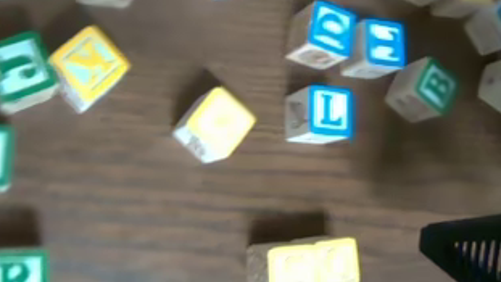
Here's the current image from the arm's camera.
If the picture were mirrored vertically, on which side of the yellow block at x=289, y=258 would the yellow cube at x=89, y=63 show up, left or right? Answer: left
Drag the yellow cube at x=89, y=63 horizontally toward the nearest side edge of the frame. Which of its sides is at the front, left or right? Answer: left
